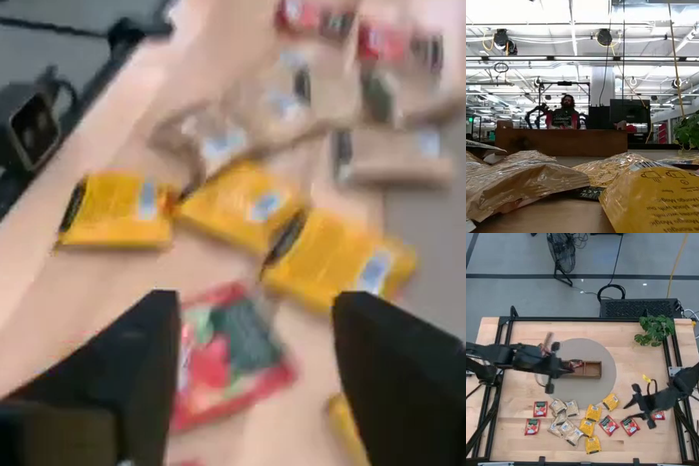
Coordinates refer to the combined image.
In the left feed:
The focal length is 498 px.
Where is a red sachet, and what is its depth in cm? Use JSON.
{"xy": [230, 354], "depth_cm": 25.0}
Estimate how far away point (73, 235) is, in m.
0.303
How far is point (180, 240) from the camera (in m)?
0.304
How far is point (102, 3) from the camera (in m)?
2.381
